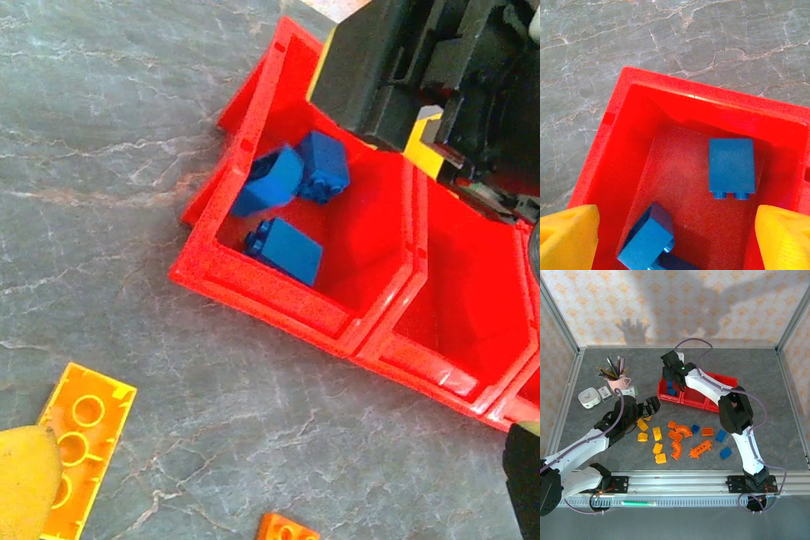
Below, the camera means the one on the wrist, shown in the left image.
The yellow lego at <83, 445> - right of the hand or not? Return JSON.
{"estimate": false}

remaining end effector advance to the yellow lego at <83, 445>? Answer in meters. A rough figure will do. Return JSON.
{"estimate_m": 0.07}

